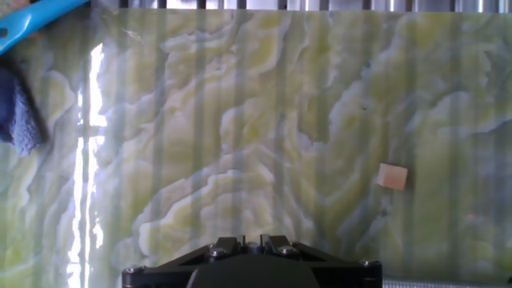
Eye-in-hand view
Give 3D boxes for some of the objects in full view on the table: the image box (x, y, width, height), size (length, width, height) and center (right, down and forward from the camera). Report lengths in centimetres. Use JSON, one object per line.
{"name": "small wooden cube", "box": [377, 163, 31, 27], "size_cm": [2.1, 1.9, 1.8], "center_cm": [11.6, 2.8, 31.0]}

